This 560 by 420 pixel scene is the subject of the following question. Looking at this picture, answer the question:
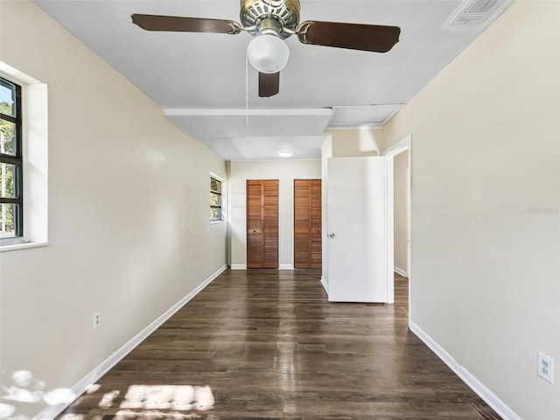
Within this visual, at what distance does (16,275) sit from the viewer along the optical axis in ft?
4.34

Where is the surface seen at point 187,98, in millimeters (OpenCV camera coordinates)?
(-939, -1135, 2588)

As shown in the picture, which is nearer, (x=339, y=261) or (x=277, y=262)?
(x=339, y=261)

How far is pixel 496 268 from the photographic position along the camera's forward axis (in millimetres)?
1576

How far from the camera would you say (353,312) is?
3092 millimetres

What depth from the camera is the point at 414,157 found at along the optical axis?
2.56m

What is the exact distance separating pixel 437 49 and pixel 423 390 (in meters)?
2.39

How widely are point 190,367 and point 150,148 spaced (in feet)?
6.74

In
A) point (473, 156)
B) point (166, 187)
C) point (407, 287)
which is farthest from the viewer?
point (407, 287)

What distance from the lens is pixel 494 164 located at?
160 centimetres

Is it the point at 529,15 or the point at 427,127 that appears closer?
the point at 529,15

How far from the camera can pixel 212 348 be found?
2.28 m

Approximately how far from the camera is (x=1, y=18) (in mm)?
1273

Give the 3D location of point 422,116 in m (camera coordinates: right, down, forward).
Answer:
(1.36, -0.89, 2.43)

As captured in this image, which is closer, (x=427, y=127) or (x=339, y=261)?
(x=427, y=127)

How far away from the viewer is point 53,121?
5.03 feet

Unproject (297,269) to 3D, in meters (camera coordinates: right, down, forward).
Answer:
(0.37, 1.28, 5.50)

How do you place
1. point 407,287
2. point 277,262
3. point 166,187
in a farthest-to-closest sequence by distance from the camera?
point 277,262
point 407,287
point 166,187

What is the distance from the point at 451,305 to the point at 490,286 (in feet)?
1.49

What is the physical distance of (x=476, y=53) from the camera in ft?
5.68

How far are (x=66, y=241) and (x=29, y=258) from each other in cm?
25

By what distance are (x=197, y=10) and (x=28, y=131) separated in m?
1.20

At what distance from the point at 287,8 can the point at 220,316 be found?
9.64ft
